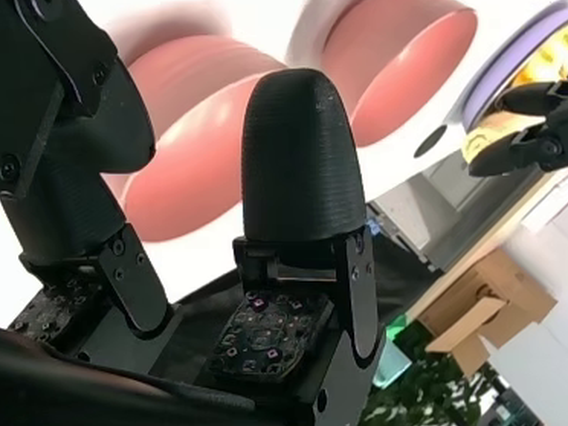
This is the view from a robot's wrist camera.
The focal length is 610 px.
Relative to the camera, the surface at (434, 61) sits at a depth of 18.6 in.
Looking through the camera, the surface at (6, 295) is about 15.0 in away.
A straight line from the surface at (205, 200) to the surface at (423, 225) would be 70.9 in long.
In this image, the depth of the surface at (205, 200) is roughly 15.2 in.
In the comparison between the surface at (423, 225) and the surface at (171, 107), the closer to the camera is the surface at (171, 107).
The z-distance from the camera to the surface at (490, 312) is 86.4 in.
